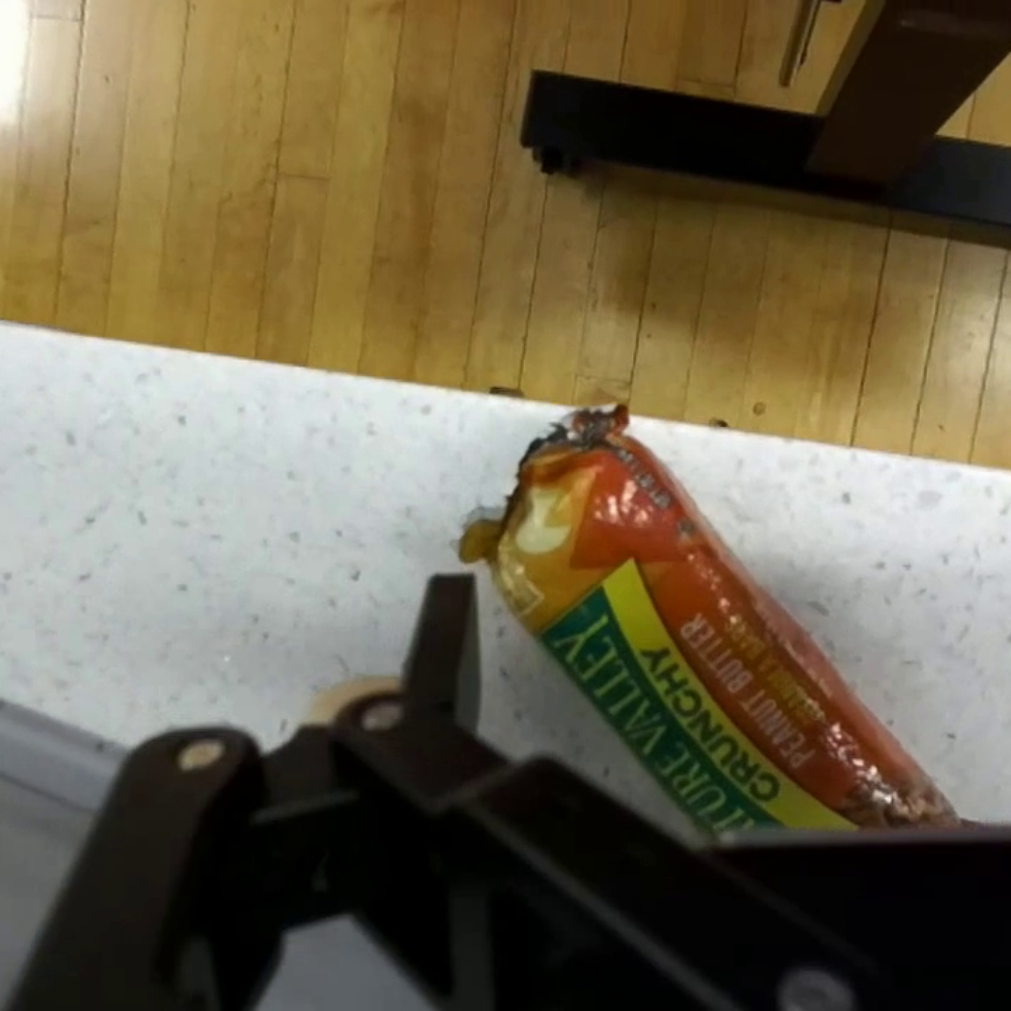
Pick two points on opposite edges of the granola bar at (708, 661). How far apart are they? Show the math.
Actual span ≈ 4.1 cm
Edges: (618, 736), (778, 604)
Apparent span = √((778 − 618)² + (736 − 604)²) = 207 px
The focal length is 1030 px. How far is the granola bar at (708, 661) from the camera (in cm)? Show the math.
Depth = focal length × actual span / apparent span = 1030 × 4.1 / 207 = 20.4 cm
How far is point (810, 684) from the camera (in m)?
0.198
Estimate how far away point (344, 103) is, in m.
1.038
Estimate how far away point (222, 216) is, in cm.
106.3
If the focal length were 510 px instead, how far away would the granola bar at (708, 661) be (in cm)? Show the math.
Depth = focal length × actual span / apparent span = 510 × 4.1 / 207 = 10.1 cm
